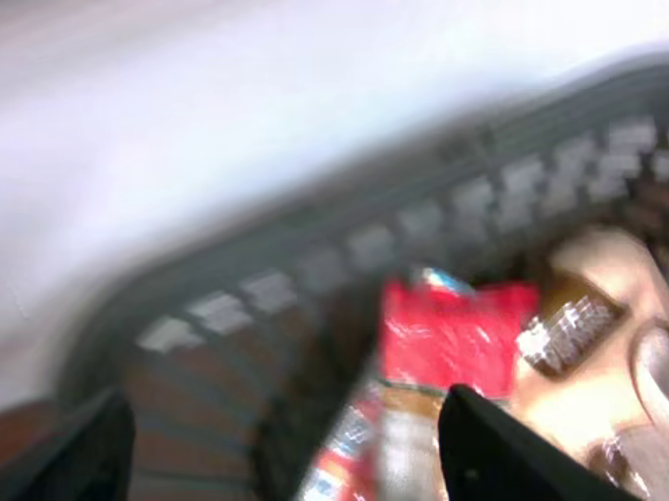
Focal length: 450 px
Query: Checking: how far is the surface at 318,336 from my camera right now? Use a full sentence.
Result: The distance between the lens and the surface at 318,336 is 37.3 centimetres.
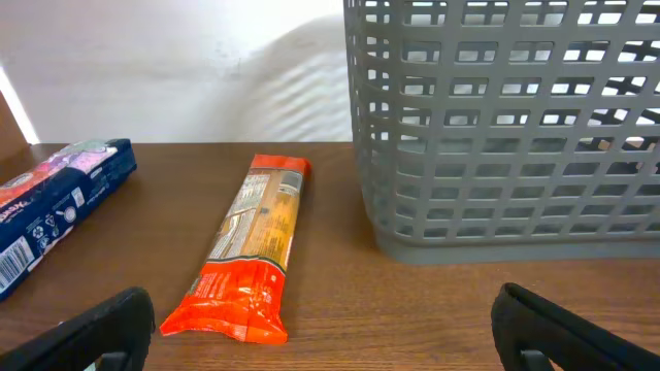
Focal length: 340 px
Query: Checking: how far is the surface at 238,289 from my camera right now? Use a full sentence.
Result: The distance between the lens and the surface at 238,289 is 27.1 centimetres.
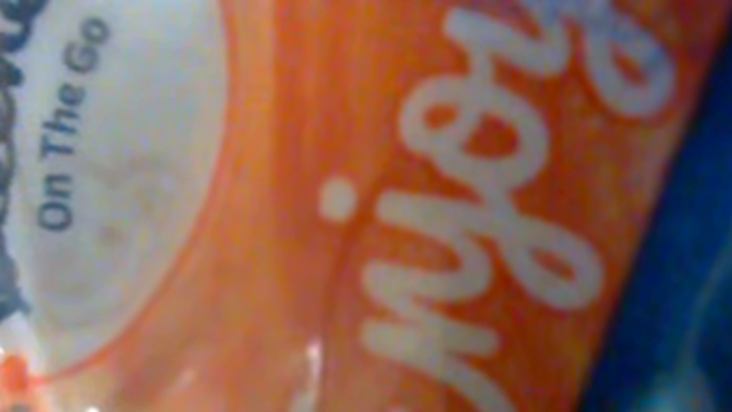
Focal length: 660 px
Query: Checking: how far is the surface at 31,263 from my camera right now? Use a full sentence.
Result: The distance between the lens and the surface at 31,263 is 11.3 centimetres.
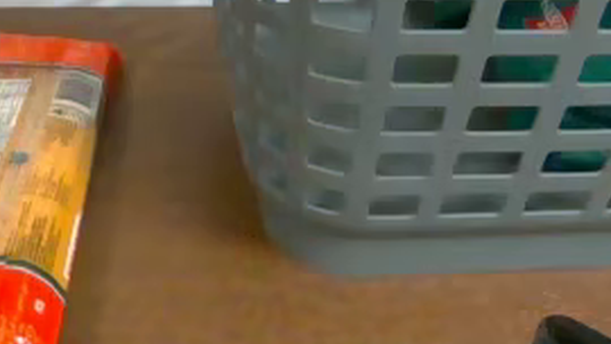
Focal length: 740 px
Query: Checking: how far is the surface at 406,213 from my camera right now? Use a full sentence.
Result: The distance between the lens and the surface at 406,213 is 33.6 centimetres.
